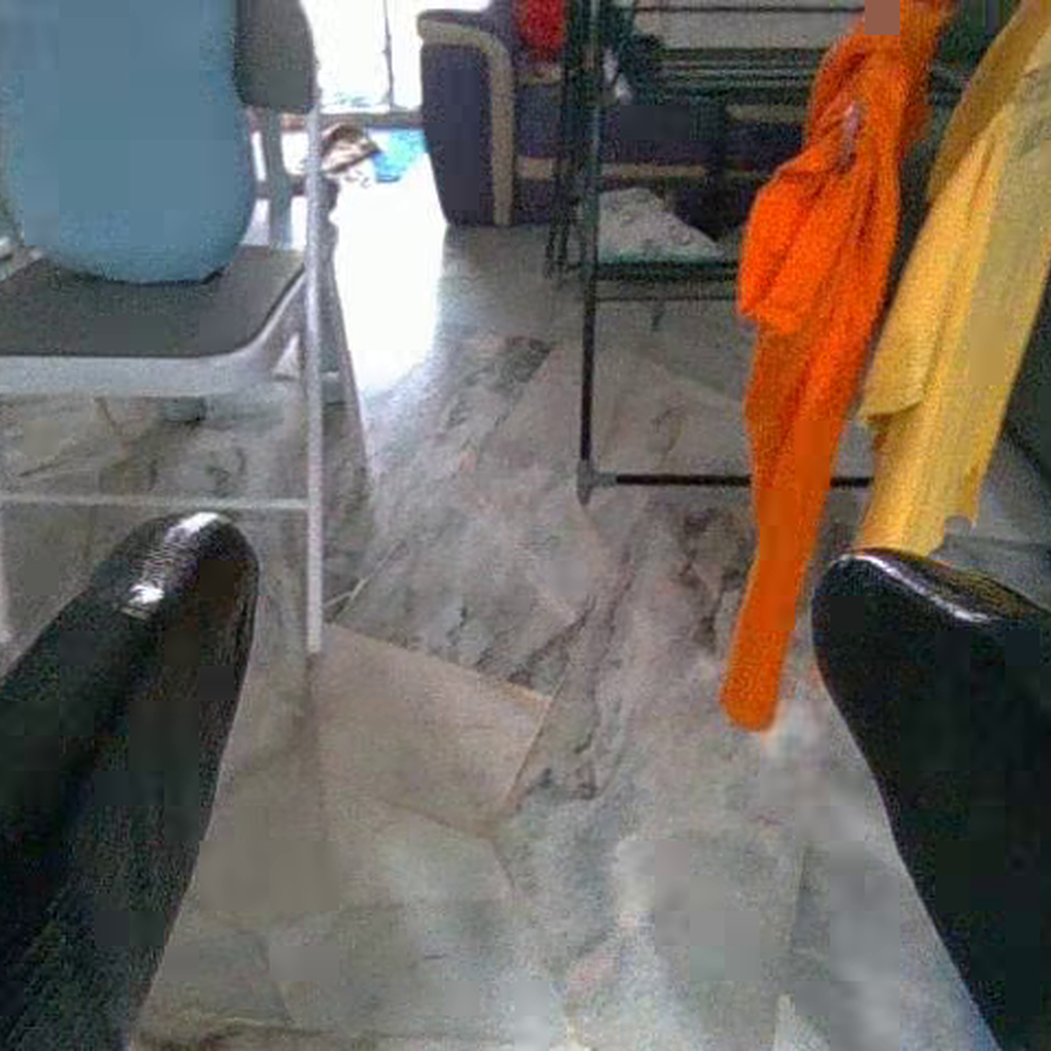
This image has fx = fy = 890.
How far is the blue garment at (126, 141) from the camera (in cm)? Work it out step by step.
Physical span ≈ 26.4 cm
Opposite edges: (1, 141), (248, 141)
Span in pixels = 248 - 1 = 247 px
Distance from the camera = focal length * physical span / span in pixels = 890 * 26.4 / 247 = 95.1 cm
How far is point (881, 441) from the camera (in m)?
0.74
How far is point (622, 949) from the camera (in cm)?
81.4
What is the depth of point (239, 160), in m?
0.97
